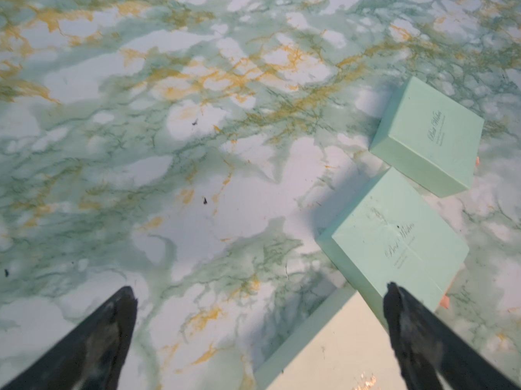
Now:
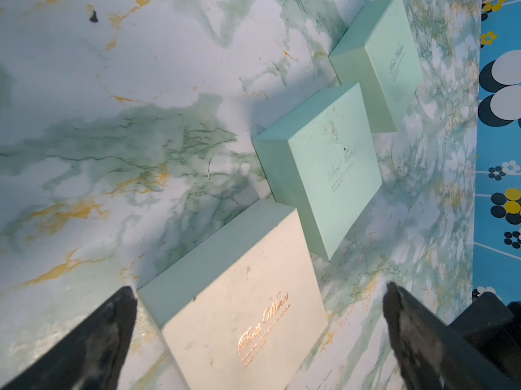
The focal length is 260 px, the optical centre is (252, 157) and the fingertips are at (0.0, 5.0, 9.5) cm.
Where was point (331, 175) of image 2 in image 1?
[389, 254]
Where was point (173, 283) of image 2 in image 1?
[272, 363]
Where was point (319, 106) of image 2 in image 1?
[358, 198]
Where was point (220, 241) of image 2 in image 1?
[303, 329]
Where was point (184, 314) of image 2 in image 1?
[277, 384]
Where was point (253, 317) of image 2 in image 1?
out of view
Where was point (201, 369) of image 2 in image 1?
out of view
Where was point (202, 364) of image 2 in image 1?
out of view
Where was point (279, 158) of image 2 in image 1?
[335, 251]
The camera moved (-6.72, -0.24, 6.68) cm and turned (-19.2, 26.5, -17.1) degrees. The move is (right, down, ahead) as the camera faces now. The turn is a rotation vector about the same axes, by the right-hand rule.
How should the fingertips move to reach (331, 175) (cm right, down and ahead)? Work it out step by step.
In image 1: (389, 254)
Lens distortion: small
Corrected for the turn = (389, 254) rotated by (19.2, -26.5, 17.1) degrees = (238, 171)
Disparity in x = 238 - 331 = -93 px
Pixels from centre = 238 - 252 = -14 px
Depth = (focal length * move right - pixels from centre * move ahead) / disparity = (260 * (-6.72) - (-14) * 6.68) / (-93) = (-1747.2 - (-93.52)) / (-93) = -1653.68 / (-93) = 17.8 cm
Right of the camera = (x - centre x) * depth / focal length = (331 - 252) * 17.8 / 260 = 5.4 cm
Down from the camera = (y - centre y) * depth / focal length = (175 - 157) * 17.8 / 260 = 1.2 cm
Offset = (right, down, depth) - fingertips = (5.4, 1.2, 17.8) - (0.0, 5.0, 9.5) = (5.4, -3.8, 8.3) cm
Between the fingers? no
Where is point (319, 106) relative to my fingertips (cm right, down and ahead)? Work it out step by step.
In image 1: (358, 198)
Lens distortion: small
Corrected for the turn = (358, 198) rotated by (19.2, -26.5, 17.1) degrees = (230, 120)
Disparity in x = 230 - 319 = -89 px
Pixels from centre = 230 - 252 = -22 px
Depth = (focal length * move right - pixels from centre * move ahead) / disparity = (260 * (-6.72) - (-22) * 6.68) / (-89) = (-1747.2 - (-146.96)) / (-89) = -1600.24 / (-89) = 18.0 cm
Right of the camera = (x - centre x) * depth / focal length = (319 - 252) * 18.0 / 260 = 4.6 cm
Down from the camera = (y - centre y) * depth / focal length = (106 - 157) * 18.0 / 260 = -3.5 cm
Offset = (right, down, depth) - fingertips = (4.6, -3.5, 18.0) - (0.0, 5.0, 9.5) = (4.6, -8.5, 8.5) cm
Between the fingers? no
